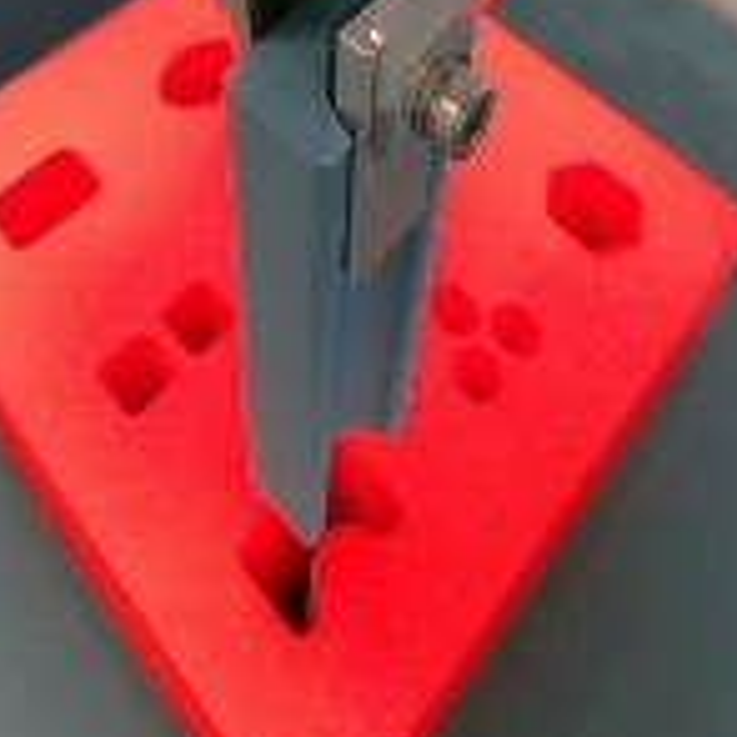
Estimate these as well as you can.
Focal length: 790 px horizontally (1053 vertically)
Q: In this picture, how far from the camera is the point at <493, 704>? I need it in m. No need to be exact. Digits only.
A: 0.25
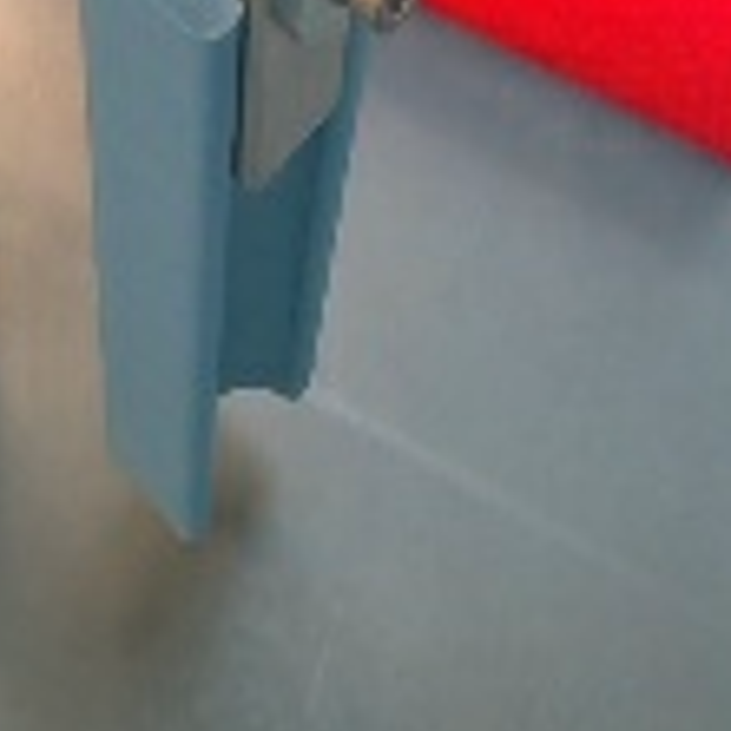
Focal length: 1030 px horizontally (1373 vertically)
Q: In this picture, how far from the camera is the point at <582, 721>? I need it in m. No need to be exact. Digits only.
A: 0.23
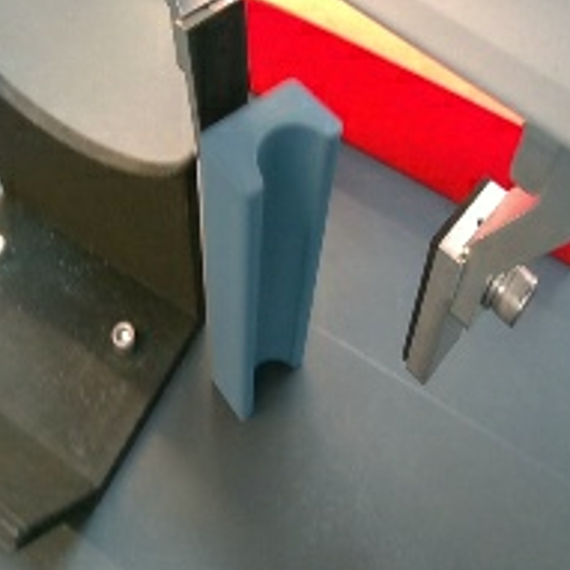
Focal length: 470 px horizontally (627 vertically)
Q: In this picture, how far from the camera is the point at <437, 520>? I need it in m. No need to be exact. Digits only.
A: 0.19
